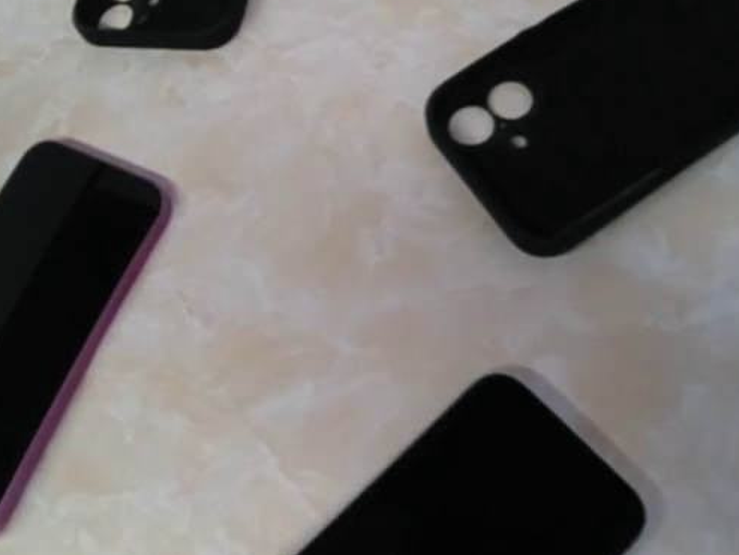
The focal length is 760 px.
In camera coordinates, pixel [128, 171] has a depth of 28.1 centimetres.
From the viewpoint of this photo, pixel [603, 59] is 27.2 centimetres away.
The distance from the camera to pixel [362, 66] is 29.1 centimetres.
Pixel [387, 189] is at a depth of 27.2 centimetres.
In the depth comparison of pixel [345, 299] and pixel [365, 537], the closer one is pixel [365, 537].
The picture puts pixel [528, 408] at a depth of 23.4 centimetres.
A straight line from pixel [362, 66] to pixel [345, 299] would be 9.4 centimetres long.
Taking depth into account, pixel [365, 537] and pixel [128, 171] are 15.9 centimetres apart.
